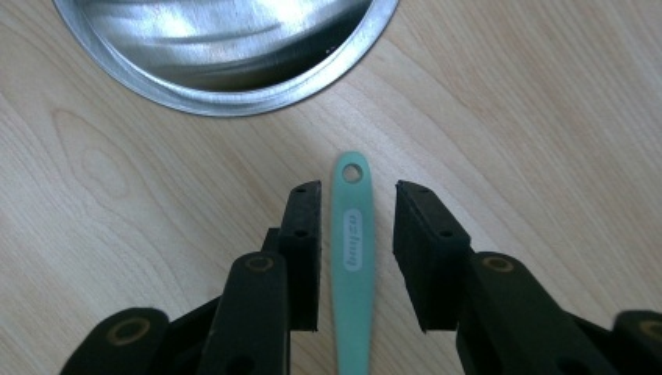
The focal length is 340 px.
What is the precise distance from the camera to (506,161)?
141 mm

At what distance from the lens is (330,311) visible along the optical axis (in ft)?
0.47

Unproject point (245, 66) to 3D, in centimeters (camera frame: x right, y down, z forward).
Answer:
(-3.4, -4.9, 13.7)

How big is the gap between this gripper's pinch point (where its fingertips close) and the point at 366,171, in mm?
30

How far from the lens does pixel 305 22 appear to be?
0.446 feet

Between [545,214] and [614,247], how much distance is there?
0.03 m

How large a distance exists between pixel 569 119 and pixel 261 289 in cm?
14.4

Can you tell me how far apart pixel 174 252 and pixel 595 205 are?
0.18 meters

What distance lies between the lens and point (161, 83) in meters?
0.14

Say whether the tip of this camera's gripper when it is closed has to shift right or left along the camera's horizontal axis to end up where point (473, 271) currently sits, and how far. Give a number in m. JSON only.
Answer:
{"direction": "right", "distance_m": 0.020}

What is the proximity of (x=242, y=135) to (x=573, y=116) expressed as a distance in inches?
5.41

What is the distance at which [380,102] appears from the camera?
0.14 m

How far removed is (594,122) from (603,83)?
16 millimetres

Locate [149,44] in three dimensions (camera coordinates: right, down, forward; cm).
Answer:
(-7.2, -5.7, 13.4)

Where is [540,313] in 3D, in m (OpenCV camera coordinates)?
(0.035, 0.021, 0.056)

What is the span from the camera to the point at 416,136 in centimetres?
14.0

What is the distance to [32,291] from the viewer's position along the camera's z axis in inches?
5.53

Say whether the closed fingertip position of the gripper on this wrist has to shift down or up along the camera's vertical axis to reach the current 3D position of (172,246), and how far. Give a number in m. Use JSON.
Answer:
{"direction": "down", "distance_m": 0.018}

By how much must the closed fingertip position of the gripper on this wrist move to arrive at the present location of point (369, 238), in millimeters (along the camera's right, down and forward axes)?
(7, 14, 25)

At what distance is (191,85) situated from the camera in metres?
0.14

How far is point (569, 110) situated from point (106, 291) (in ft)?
0.68

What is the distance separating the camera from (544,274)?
5.65 inches
